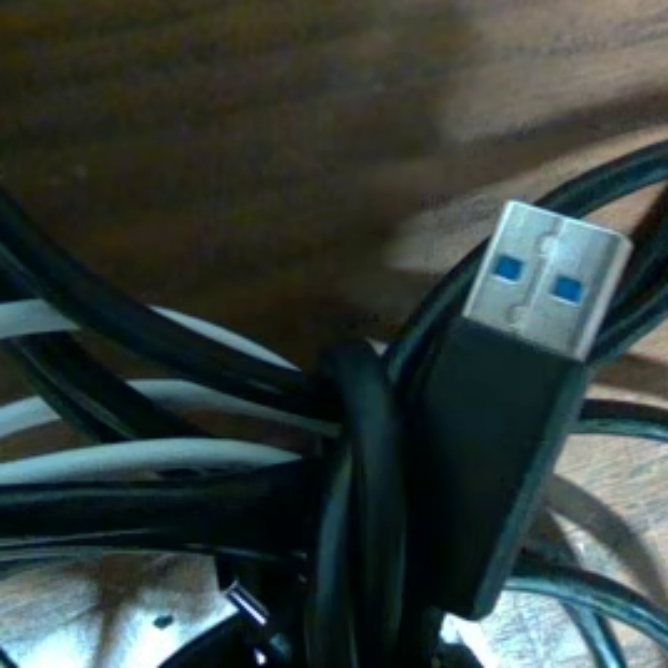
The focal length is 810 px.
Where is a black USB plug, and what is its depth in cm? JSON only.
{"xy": [504, 377], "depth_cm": 7.6}
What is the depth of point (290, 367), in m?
0.09
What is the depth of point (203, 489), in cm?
8.6
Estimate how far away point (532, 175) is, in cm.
10.1
